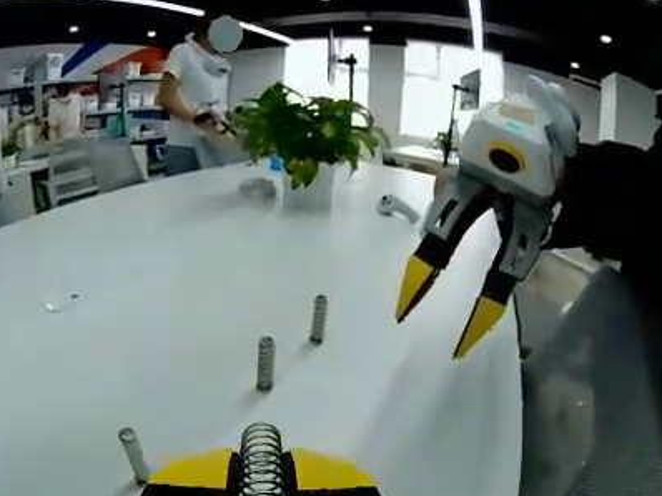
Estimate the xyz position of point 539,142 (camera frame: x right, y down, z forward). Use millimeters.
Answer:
(132, -68, 185)

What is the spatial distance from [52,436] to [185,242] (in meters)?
0.48

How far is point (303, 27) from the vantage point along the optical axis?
5134mm

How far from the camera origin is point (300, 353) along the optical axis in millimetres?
366

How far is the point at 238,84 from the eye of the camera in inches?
235.03

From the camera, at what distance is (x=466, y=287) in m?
0.58

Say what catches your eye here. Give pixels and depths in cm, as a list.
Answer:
- bare pin [135, 451]: 17.3 cm
- spring [263, 476]: 9.4 cm

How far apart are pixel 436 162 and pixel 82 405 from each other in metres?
3.37

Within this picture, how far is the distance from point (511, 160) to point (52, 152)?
10.196 feet

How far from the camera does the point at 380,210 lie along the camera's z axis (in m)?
0.97

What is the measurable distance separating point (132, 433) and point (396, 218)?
2.793ft

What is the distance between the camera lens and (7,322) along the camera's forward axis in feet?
1.05

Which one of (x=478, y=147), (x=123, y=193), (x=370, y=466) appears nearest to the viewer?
(x=478, y=147)

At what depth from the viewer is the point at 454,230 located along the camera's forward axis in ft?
0.83

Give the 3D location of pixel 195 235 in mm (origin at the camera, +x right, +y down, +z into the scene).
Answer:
(-272, -29, 675)

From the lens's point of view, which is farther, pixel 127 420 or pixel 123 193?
pixel 123 193

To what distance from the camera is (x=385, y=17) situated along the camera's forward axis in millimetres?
4199

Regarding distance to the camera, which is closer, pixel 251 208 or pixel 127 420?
pixel 127 420
